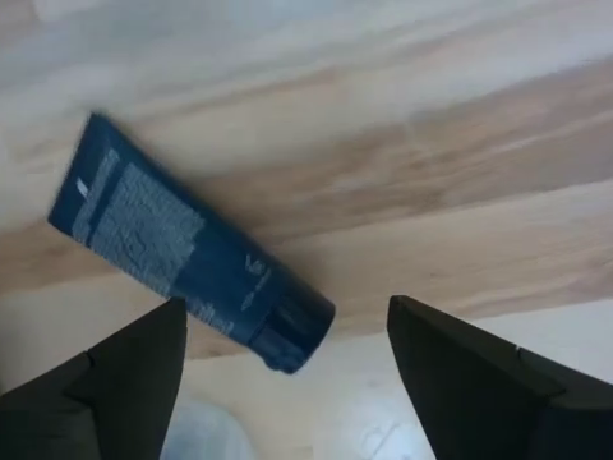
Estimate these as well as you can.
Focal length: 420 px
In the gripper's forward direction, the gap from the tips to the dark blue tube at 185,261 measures 3.3 centimeters.
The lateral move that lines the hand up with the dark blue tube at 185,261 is 3.4 centimeters left.
